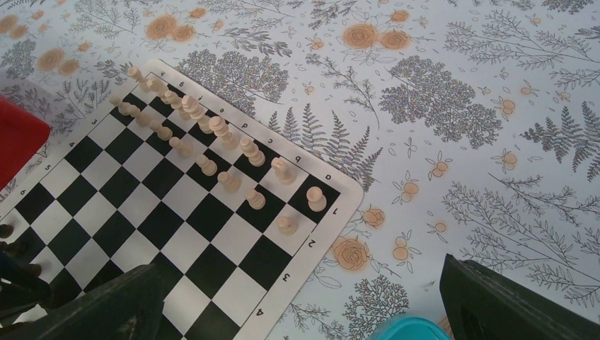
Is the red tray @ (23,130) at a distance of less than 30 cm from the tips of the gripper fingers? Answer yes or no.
no
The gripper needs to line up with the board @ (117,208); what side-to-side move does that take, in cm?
left by 20.5
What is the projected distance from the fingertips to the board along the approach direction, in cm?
20.0
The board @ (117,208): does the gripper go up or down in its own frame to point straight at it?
down
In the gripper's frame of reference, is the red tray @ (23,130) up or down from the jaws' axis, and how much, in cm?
down by 3.6
